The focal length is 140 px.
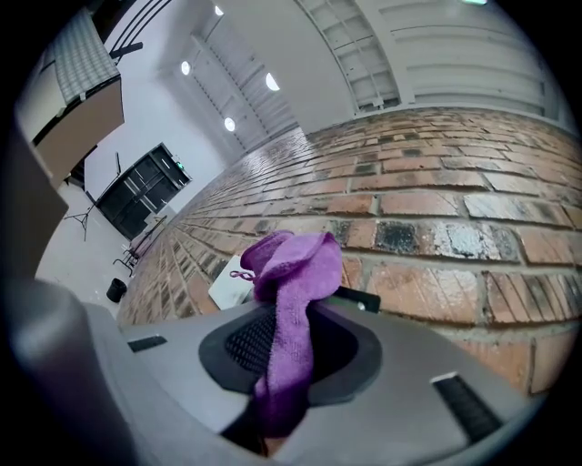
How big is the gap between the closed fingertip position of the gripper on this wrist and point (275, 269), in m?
0.031

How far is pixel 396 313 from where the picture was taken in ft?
0.288

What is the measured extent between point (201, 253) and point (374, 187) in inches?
18.71

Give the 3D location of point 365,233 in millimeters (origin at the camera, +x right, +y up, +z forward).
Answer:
(91, -2, 159)

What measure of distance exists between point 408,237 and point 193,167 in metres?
6.189

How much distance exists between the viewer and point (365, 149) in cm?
32.3

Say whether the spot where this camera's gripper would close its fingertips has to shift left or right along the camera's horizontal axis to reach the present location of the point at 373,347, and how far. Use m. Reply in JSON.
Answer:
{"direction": "right", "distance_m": 0.041}

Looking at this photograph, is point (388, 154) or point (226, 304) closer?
point (226, 304)

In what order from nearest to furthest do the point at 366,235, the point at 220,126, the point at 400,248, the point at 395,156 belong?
the point at 400,248 < the point at 366,235 < the point at 395,156 < the point at 220,126

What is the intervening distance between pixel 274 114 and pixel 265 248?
5116 mm

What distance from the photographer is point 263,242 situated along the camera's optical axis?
0.125m

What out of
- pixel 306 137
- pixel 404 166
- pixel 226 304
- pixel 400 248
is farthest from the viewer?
pixel 306 137

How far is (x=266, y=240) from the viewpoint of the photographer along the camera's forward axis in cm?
12.4

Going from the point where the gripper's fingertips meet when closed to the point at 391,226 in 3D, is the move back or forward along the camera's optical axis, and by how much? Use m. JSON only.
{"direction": "forward", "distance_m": 0.039}

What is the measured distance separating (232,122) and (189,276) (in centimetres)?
604.4

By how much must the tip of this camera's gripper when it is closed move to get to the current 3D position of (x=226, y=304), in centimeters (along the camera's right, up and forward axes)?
(-9.0, -5.6, 7.4)

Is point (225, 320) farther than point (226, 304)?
No

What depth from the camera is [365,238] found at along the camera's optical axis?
154 mm

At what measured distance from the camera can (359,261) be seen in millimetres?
139

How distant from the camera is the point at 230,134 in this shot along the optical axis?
4647 mm

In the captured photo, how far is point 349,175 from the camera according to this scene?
26.9 centimetres

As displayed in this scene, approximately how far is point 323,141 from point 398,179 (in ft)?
1.698

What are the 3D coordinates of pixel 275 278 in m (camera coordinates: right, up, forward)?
(-0.011, -0.033, 0.094)

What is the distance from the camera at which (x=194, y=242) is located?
49.6 centimetres

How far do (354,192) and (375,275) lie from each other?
0.154 metres

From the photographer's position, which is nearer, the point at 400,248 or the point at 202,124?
the point at 400,248

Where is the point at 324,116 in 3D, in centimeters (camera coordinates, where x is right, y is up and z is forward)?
(22.9, 81.6, 79.7)
